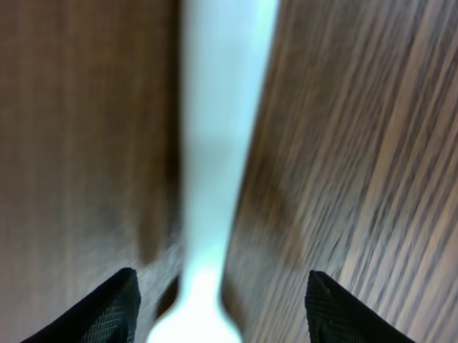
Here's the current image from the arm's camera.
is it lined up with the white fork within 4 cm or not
Nope
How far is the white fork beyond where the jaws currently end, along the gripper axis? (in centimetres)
About 1.5 cm
